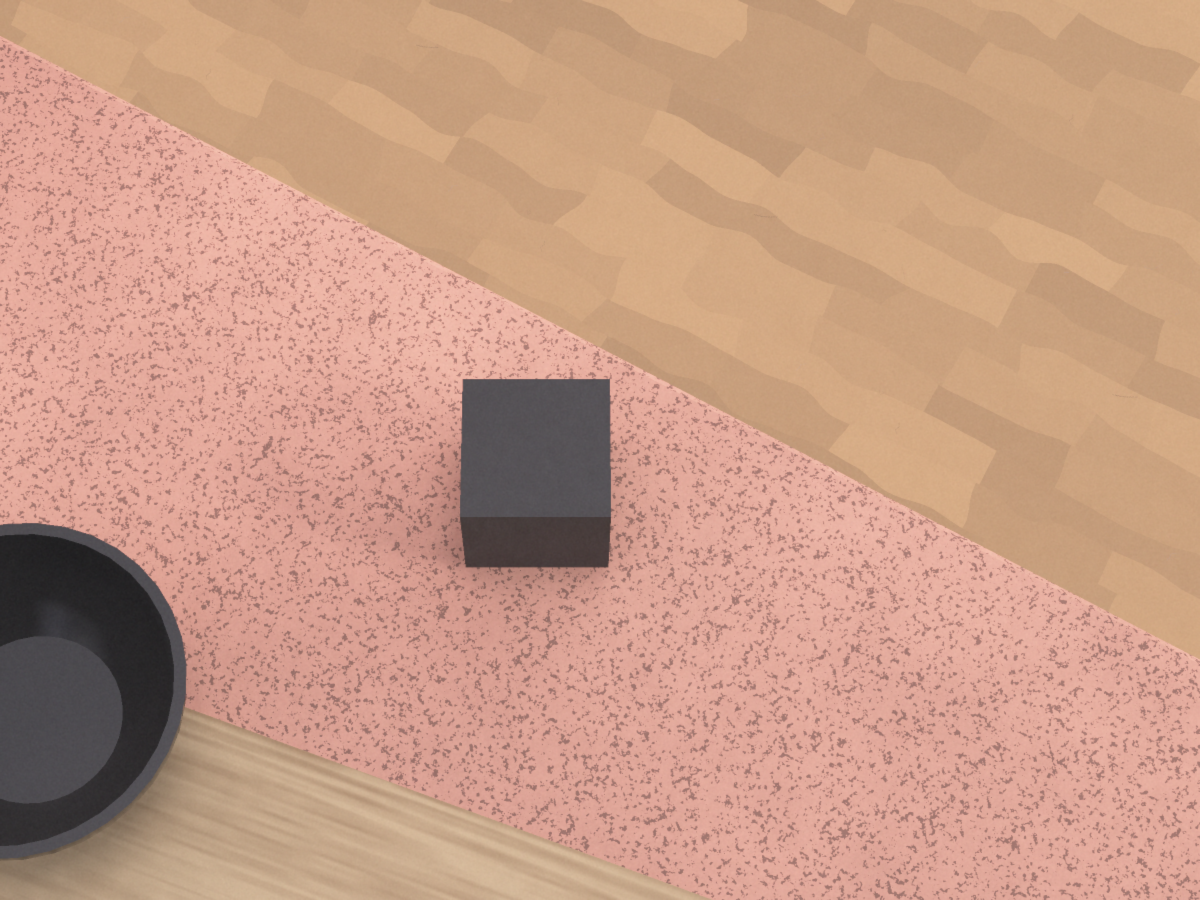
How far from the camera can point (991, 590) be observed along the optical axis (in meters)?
0.616

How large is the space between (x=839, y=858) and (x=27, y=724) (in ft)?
0.681

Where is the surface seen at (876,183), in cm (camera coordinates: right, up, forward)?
(19.4, 18.7, 164.3)

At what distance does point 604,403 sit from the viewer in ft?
1.949

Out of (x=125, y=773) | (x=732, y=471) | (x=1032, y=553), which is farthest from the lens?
(x=1032, y=553)

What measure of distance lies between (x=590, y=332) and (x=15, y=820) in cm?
103.9

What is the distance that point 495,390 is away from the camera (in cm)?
59.5

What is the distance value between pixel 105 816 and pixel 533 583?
0.127 meters

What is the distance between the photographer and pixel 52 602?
23.64 inches

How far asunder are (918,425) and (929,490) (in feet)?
0.154

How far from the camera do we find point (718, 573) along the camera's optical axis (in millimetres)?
617

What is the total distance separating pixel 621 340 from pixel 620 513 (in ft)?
3.201

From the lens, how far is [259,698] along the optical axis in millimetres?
602

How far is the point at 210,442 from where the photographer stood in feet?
2.064

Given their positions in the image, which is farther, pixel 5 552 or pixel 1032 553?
pixel 1032 553

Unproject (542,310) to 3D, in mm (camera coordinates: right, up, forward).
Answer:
(-39, 95, 1602)

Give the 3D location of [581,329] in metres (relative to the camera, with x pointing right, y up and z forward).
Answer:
(-0.013, 0.082, 1.597)

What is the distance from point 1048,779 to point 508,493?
15.6cm

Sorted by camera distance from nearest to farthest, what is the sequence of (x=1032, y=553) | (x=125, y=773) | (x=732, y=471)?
(x=125, y=773), (x=732, y=471), (x=1032, y=553)

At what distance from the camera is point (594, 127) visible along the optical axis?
165.7 centimetres

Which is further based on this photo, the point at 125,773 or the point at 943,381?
the point at 943,381

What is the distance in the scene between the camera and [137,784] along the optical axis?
0.560 metres

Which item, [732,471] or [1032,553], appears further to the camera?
[1032,553]
